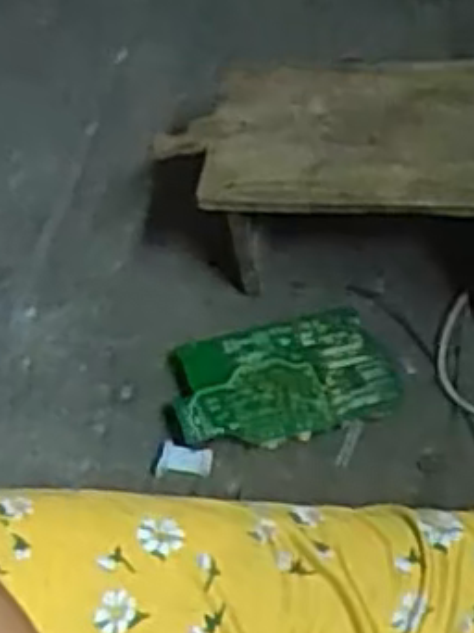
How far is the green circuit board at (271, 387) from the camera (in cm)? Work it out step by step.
Endpoints: (170, 415), (394, 362)
True size: about 20.3 cm
Size in the image = sqrt((394 - 170)^2 + (415 - 362)^2) = 230 px
Focal length: about 1120 px
Depth = focal length * true size / size in the image = 1120 * 20.3 / 230 = 98.9 cm
